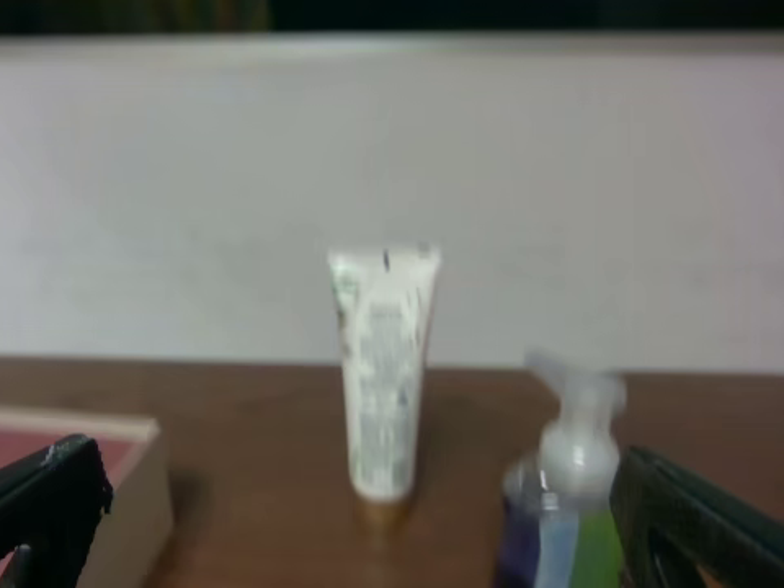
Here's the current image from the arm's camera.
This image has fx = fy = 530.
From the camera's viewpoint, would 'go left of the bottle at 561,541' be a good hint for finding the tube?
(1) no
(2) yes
2

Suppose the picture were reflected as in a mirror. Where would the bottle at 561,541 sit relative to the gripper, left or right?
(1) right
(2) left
2

